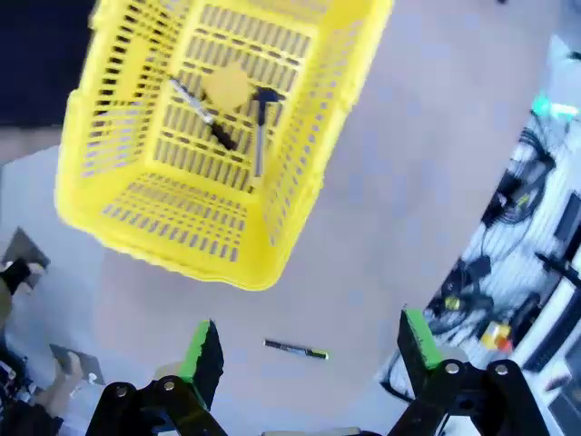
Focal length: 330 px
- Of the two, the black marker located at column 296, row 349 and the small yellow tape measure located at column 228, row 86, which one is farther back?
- Probably the black marker.
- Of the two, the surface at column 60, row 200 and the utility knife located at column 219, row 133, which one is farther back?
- Probably the utility knife located at column 219, row 133.
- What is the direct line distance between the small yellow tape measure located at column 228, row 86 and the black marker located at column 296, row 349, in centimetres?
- I get 48.4 cm.
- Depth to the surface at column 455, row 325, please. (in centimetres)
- 76.4 cm, roughly.
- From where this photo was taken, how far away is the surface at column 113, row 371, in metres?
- 1.759 m from the camera.
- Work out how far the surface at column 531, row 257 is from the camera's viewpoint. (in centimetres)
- The surface at column 531, row 257 sits about 75.0 cm away.
